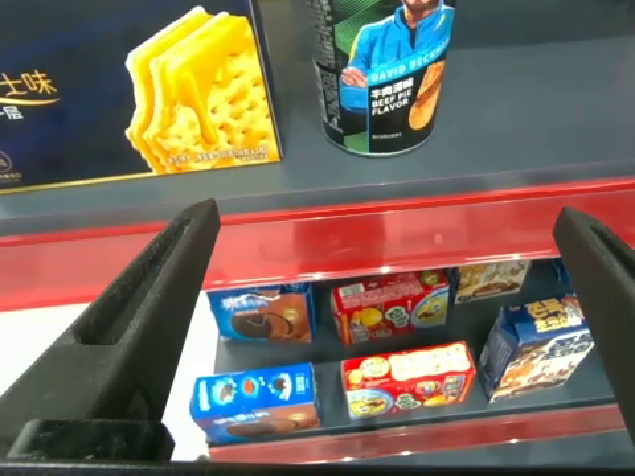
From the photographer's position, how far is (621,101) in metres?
0.250

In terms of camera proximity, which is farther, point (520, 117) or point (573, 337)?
point (573, 337)

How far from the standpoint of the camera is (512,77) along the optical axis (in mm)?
273

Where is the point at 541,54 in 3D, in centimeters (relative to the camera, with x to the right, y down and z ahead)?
(15.6, -12.7, 28.8)

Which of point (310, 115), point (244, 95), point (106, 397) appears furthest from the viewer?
point (310, 115)

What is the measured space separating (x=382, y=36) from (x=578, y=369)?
0.502 m

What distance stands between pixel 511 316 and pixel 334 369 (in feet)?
0.750

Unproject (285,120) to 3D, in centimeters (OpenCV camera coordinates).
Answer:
(-1.9, -7.1, 26.4)

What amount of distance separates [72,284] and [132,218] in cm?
4.9

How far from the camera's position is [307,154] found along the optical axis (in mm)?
242

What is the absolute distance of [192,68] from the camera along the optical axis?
0.199 m

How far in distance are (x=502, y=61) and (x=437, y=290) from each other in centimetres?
29.2

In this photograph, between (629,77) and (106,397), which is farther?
(629,77)

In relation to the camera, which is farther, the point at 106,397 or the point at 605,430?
the point at 605,430

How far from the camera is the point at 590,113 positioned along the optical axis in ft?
0.804

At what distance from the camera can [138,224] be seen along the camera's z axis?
9.04 inches

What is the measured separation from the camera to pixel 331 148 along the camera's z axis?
244mm

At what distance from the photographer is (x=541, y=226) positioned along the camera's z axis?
8.78 inches

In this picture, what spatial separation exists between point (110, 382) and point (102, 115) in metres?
0.175

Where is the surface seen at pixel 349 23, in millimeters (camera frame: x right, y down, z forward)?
(14, -91, 183)

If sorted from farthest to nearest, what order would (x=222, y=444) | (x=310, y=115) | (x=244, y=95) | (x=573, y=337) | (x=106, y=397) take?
(x=222, y=444) > (x=573, y=337) > (x=310, y=115) > (x=244, y=95) > (x=106, y=397)

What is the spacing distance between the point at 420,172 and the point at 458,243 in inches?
1.72

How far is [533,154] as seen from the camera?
22.6cm
